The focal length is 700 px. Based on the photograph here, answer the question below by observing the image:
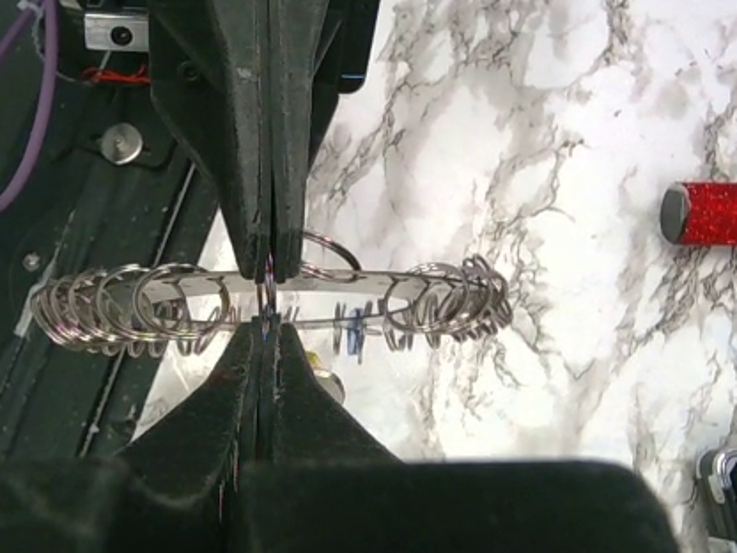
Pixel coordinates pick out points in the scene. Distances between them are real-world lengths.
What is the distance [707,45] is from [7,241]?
50.4 cm

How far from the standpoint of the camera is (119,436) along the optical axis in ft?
1.408

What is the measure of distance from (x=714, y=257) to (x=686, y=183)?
57 mm

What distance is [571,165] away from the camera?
18.77 inches

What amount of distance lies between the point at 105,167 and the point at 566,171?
31.4 cm

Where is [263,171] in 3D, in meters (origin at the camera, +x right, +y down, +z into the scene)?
(-0.021, -0.021, 0.134)

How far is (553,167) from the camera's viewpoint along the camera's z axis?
476 mm

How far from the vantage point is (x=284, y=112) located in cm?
13.4

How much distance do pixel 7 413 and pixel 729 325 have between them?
45.6cm

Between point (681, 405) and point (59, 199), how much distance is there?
0.421m

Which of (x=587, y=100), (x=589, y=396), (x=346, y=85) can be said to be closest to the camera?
(x=346, y=85)

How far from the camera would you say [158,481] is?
71 millimetres

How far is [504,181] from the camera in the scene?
473mm

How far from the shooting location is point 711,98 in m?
0.491

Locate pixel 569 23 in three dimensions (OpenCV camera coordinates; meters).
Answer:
(0.142, -0.180, 0.503)

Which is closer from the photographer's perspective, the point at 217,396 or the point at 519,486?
the point at 519,486

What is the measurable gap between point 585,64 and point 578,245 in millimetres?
132

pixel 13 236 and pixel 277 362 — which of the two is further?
pixel 13 236

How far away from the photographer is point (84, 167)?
46.5 cm

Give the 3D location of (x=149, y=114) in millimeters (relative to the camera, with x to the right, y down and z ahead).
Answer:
(-154, -114, 473)

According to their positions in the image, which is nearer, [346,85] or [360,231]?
[346,85]

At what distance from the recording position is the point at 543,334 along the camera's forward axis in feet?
1.473

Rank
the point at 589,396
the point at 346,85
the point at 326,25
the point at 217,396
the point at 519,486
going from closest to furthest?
the point at 519,486 → the point at 217,396 → the point at 326,25 → the point at 346,85 → the point at 589,396
